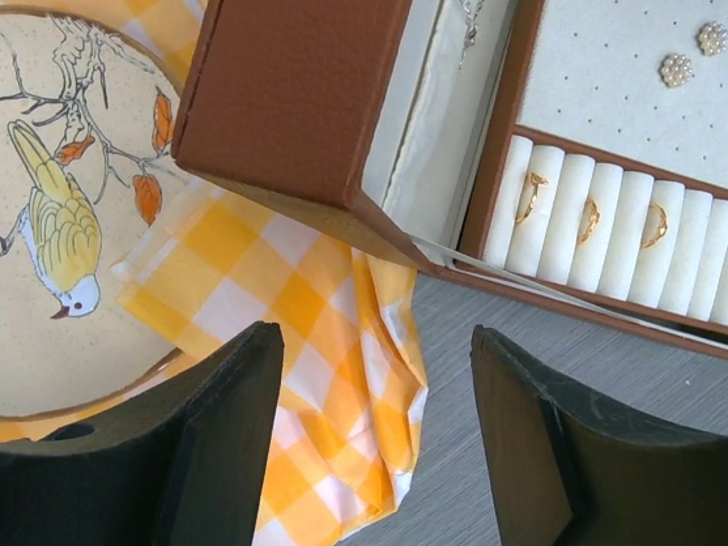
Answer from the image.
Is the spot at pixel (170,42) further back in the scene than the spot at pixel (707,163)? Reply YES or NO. YES
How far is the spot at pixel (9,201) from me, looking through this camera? about 26.8 centimeters
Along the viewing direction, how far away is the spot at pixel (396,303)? about 25.0 centimeters
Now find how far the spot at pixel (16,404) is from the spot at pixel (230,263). about 13.0 centimeters
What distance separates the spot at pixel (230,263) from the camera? about 24.7 centimeters
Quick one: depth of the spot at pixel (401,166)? about 18.5 centimeters
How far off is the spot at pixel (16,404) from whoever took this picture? about 25.9 centimeters
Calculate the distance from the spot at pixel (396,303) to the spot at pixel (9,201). about 20.4 centimeters
